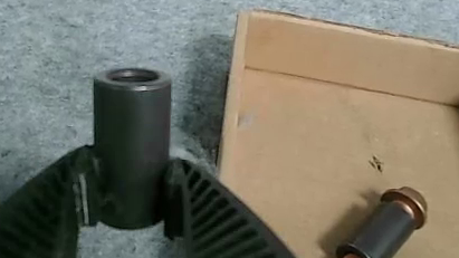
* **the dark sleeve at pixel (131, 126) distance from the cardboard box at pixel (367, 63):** 0.217 m
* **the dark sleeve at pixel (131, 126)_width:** 0.019 m
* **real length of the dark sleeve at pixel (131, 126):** 0.040 m
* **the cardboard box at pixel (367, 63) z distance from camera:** 0.293 m
